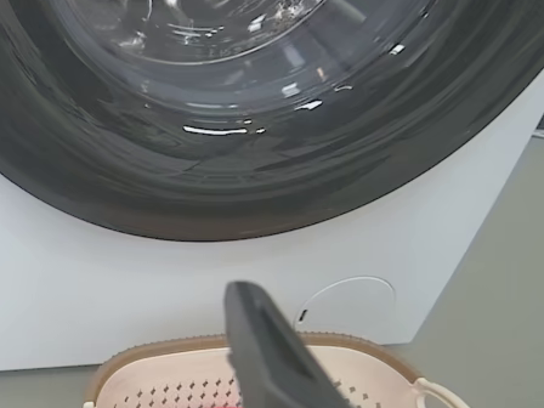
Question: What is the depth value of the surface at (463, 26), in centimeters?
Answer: 46.9cm

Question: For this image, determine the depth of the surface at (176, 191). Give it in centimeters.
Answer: 47.2cm

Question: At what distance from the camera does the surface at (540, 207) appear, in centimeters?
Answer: 109.4cm

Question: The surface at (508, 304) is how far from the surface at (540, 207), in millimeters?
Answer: 273mm

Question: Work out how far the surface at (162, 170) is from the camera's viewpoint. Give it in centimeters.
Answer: 46.0cm

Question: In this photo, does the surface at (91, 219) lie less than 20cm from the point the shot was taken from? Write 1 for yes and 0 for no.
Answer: 0

